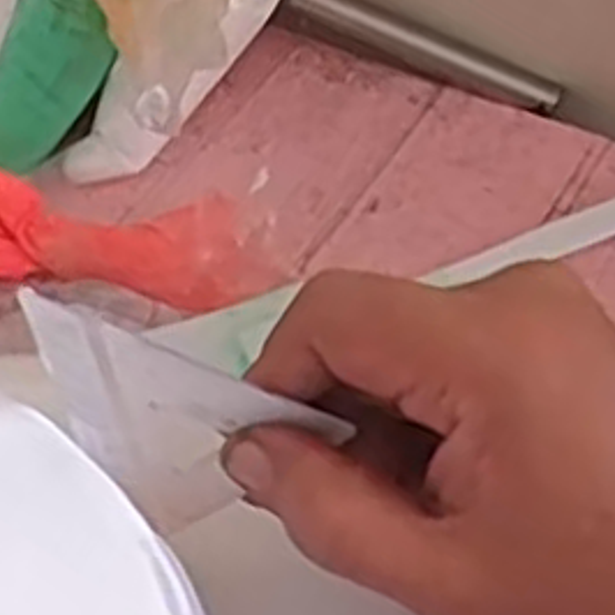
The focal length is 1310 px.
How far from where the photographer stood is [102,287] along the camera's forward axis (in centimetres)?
51.4

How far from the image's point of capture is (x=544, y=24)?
1.788ft

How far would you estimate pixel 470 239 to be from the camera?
20.58 inches

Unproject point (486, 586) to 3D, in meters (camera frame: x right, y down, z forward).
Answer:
(0.035, 0.054, 0.261)

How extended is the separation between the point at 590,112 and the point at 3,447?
37.5 centimetres

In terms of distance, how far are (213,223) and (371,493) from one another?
0.866 feet

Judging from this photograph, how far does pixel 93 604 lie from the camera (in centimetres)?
24.5

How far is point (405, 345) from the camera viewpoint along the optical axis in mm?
255

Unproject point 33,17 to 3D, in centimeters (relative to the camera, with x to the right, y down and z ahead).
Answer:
(-11.3, -12.0, 52.8)

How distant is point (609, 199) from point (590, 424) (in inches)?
11.33

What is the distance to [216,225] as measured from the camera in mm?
517

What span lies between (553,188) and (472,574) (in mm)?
300

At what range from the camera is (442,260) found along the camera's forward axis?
0.517 m

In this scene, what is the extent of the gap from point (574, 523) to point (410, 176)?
309 millimetres

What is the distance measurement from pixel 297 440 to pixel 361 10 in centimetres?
34.3

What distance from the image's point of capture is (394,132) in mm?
564

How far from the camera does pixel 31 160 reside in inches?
22.30

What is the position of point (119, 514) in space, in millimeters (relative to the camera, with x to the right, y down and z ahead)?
(-37, 40, 257)
